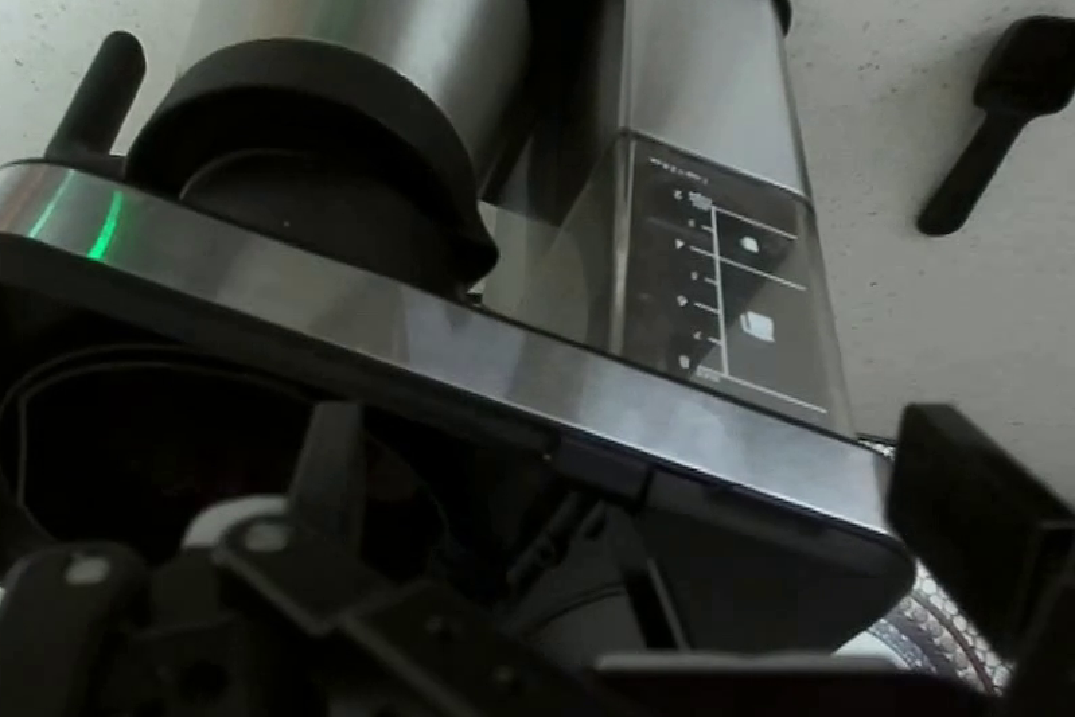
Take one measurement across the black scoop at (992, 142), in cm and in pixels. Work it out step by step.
Physical span ≈ 13.3 cm
Edge pixels: (941, 236), (1062, 17)
Span in pixels = sqrt((1062 - 941)^2 + (236 - 17)^2) = 250 px
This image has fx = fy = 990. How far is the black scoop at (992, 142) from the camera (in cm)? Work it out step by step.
Distance from the camera = focal length * physical span / span in pixels = 990 * 13.3 / 250 = 52.7 cm
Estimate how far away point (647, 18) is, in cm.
39.8
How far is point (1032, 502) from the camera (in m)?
0.126
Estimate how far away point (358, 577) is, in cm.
10.5
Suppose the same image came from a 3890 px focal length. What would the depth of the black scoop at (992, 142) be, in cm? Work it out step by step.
Distance from the camera = focal length * physical span / span in pixels = 3890 * 13.3 / 250 = 206.9 cm
